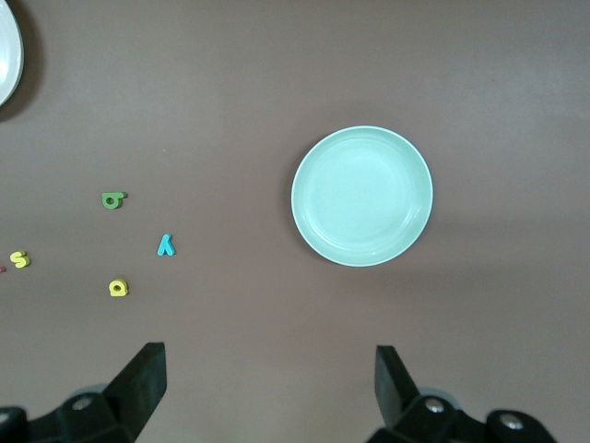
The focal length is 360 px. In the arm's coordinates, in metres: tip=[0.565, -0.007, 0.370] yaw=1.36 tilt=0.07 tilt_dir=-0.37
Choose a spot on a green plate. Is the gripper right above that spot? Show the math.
Green plate: pixel (361, 193)
Where the gripper would land: (290, 217)
Gap right in the image ≈ 0.105 m
Gap up in the image ≈ 0.035 m
Image right, in the arm's axes = (cos(yaw), sin(yaw)) = (cos(1.36), sin(1.36)) = (0.209, 0.978)
Image up, in the arm's axes = (-sin(yaw), cos(yaw)) = (-0.978, 0.209)
Move = gap right · image right + gap up · image up = 0.105 · (0.209, 0.978) + 0.035 · (-0.978, 0.209) = (-0.012, 0.110) m
New position = tip + move = (0.565, -0.007) + (-0.012, 0.110) = (0.553, 0.103) m
Length of the move = √((-0.012)² + 0.110²) = 0.111 m
Lined up (within 0.02 m)? 0.111 ≥ 0.02, so no
